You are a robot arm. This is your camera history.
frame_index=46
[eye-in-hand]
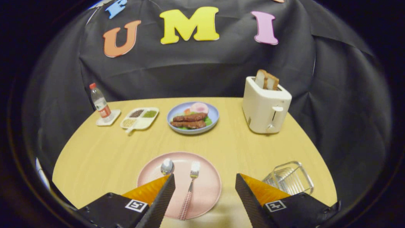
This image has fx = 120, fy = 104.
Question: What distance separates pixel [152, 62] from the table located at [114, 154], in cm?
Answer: Around 60.7 centimetres

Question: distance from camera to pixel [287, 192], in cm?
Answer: Around 19.0 centimetres

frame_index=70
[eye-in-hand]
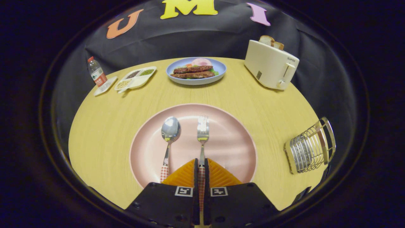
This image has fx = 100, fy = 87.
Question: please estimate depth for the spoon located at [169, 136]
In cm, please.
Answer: Around 16.4 centimetres

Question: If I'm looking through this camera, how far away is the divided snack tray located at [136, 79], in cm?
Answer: Around 28.2 centimetres

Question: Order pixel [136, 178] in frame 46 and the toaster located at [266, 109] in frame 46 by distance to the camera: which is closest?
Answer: Pixel [136, 178] in frame 46

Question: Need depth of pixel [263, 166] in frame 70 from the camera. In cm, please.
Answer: Around 14.0 centimetres

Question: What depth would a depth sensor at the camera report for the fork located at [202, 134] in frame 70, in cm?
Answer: Around 17.6 centimetres

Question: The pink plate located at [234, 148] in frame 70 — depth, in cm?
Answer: Around 16.0 centimetres

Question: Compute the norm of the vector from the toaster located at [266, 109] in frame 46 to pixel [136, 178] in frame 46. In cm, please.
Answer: Around 44.1 centimetres

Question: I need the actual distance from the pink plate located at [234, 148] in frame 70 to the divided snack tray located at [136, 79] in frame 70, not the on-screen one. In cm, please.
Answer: Around 38.7 centimetres

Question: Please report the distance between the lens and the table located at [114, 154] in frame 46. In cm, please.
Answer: Around 32.5 centimetres

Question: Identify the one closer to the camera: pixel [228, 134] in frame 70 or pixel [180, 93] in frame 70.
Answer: Pixel [228, 134] in frame 70

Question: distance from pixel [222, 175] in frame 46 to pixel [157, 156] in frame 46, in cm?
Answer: Around 18.2 centimetres

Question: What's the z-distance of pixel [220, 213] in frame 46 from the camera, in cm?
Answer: Around 17.6 centimetres

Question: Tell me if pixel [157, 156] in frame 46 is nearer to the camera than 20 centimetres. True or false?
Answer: False

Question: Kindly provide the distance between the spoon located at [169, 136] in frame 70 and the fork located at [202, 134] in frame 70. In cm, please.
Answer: Around 5.9 centimetres

